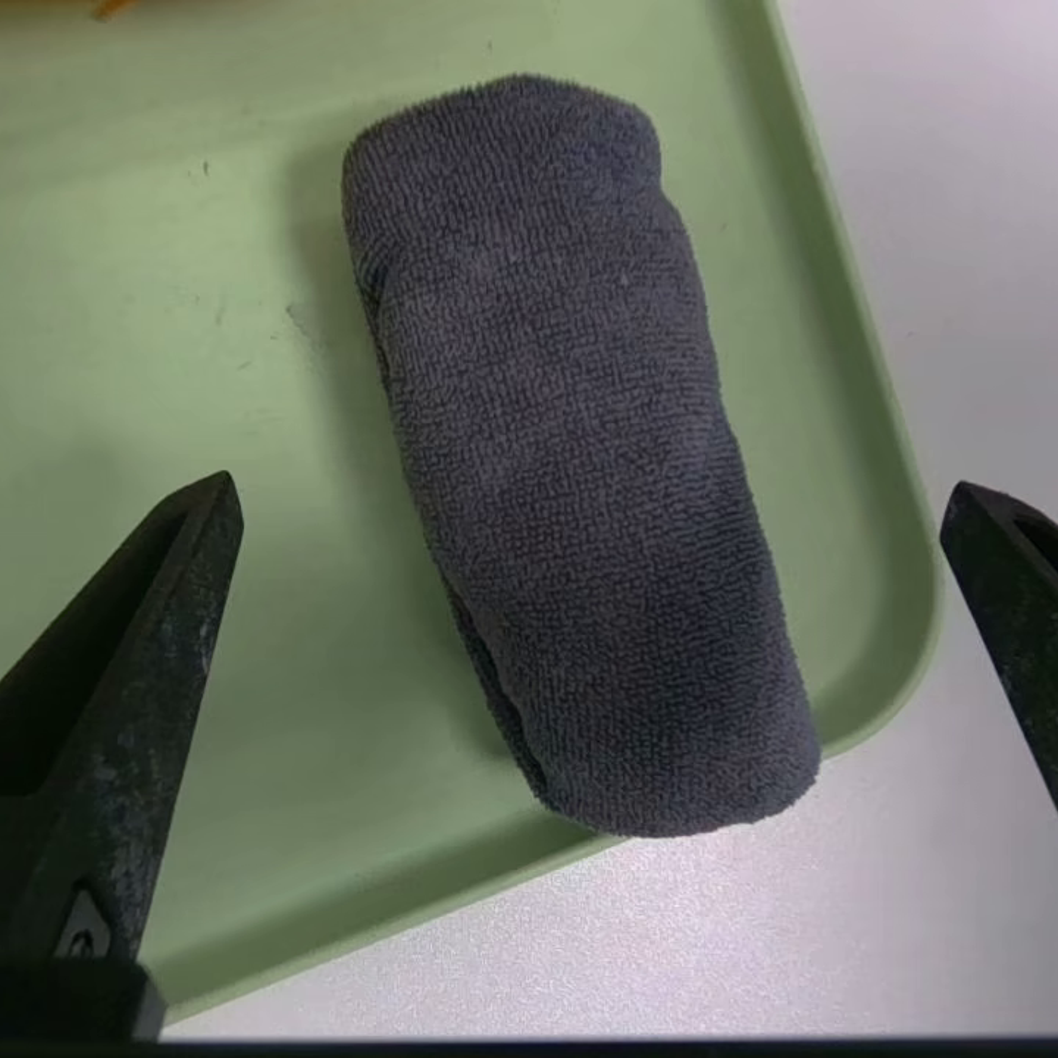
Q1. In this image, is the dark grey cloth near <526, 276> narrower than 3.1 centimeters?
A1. Nope

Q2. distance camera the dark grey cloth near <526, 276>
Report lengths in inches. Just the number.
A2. 5.6

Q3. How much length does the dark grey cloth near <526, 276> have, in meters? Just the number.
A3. 0.123

